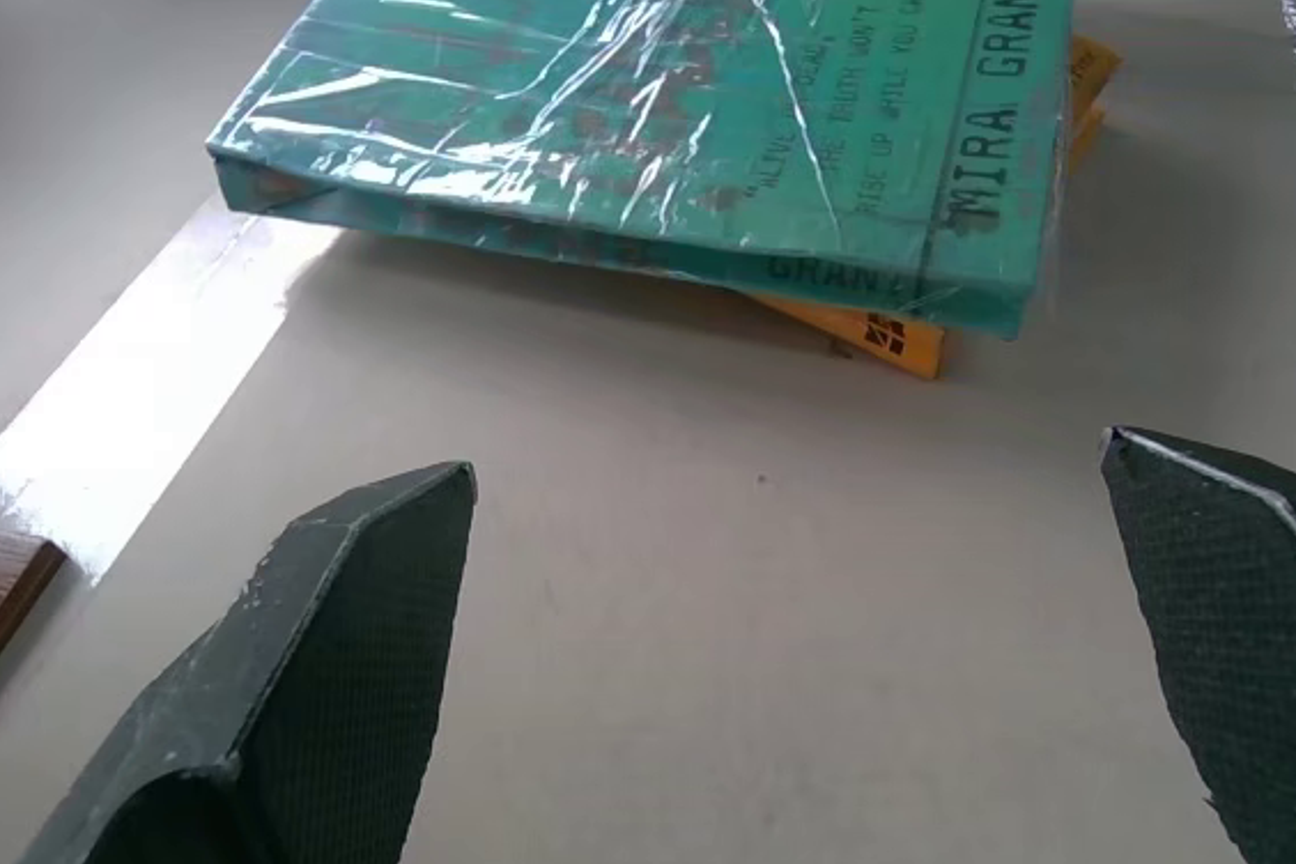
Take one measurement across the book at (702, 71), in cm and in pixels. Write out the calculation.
Physical size: about 21.7 cm
Edges: (308, 7), (1059, 130)
Size in the image = sqrt((1059 - 308)^2 + (130 - 7)^2) = 761 px
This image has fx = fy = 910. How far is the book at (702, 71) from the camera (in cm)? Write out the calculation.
Depth = focal length * physical size / size in the image = 910 * 21.7 / 761 = 25.9 cm
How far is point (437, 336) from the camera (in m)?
0.24
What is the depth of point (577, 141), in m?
0.23
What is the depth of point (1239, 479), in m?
0.08
